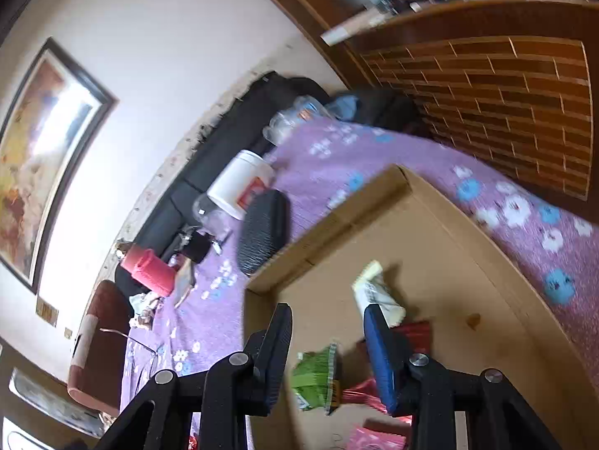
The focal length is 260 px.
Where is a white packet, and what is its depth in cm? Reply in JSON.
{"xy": [377, 289], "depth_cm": 18.3}
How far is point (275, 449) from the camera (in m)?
0.151
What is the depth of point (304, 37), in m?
1.289
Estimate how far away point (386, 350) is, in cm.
8.7
